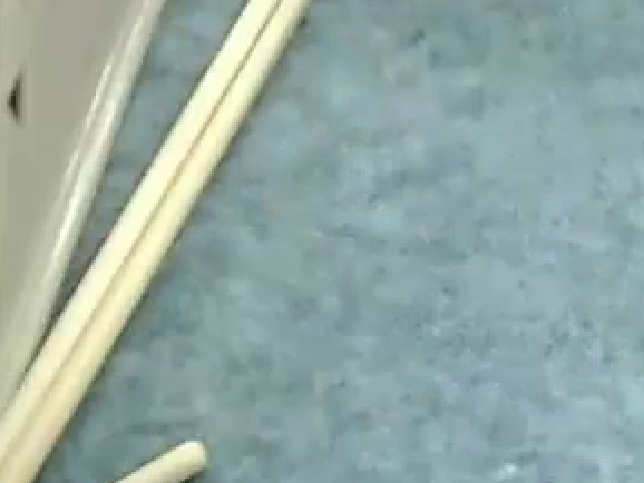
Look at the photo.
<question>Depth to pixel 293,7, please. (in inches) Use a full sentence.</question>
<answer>As far as I can tell, pixel 293,7 is 9 in from the camera.</answer>
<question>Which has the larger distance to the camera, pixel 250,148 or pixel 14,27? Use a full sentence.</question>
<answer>Of the two, pixel 250,148 and pixel 14,27, the farther is pixel 250,148.</answer>
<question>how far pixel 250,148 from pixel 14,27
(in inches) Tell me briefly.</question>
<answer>Straight-line distance, pixel 250,148 to pixel 14,27: 2 in.</answer>
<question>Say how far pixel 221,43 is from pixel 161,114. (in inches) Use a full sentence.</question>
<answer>distance from pixel 221,43 to pixel 161,114 is roughly 1 in</answer>
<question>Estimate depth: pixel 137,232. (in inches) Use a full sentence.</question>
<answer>The camera sees pixel 137,232 at a depth of 8 in.</answer>
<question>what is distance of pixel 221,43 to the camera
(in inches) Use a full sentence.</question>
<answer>Pixel 221,43 sits 9 in from the camera.</answer>
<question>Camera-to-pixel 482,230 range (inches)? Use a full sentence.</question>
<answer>The estimated depth of pixel 482,230 from the camera is 8 in.</answer>
